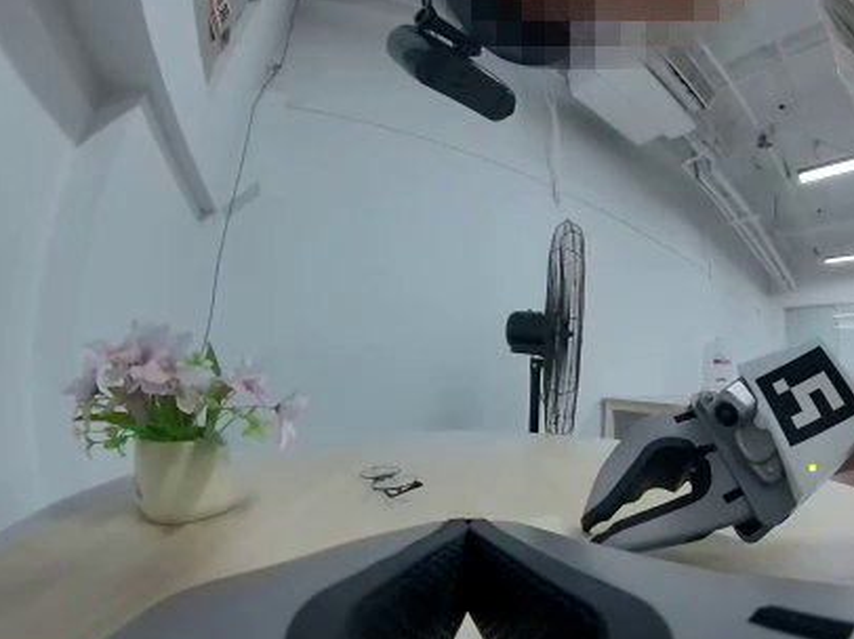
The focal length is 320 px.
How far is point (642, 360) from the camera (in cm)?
222.5
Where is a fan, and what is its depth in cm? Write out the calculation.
Position in the image: (550, 335)
Opposite edges: (508, 323), (581, 329)
Size in pixels = sqrt((581 - 508)^2 + (329 - 323)^2) = 73 px
Real size ≈ 24.6 cm
Depth = focal length * real size / size in pixels = 320 * 24.6 / 73 = 107.8 cm
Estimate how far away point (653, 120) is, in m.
1.824
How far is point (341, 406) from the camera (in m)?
1.300
